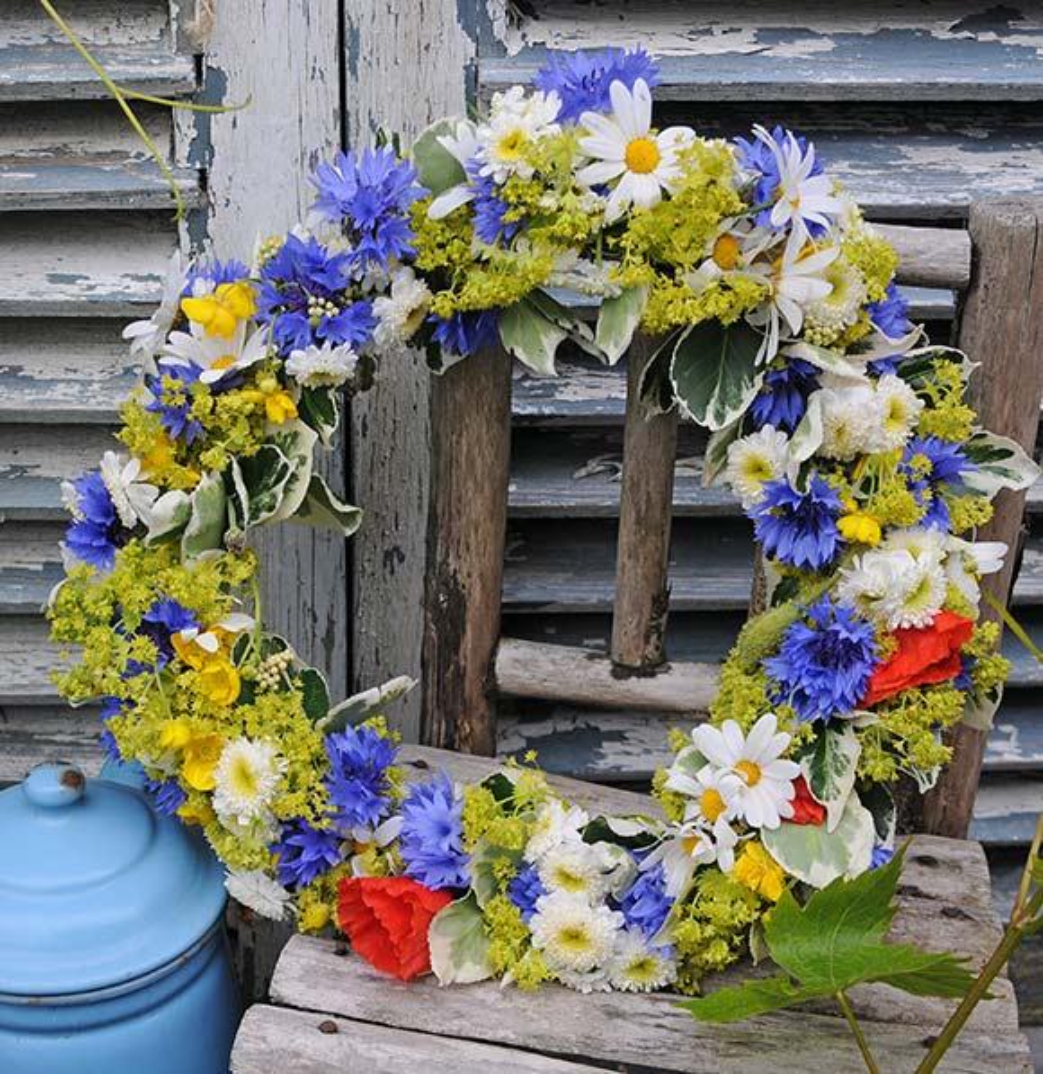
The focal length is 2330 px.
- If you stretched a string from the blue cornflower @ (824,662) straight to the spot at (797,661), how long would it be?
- about 1.0 cm
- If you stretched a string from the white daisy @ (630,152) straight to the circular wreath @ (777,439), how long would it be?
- about 11.8 cm
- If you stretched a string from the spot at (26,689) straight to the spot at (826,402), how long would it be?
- about 39.5 cm
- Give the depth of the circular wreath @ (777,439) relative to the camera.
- about 85.3 cm
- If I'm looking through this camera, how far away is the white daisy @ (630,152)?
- about 83.1 cm
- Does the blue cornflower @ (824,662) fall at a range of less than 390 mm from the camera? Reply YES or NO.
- NO
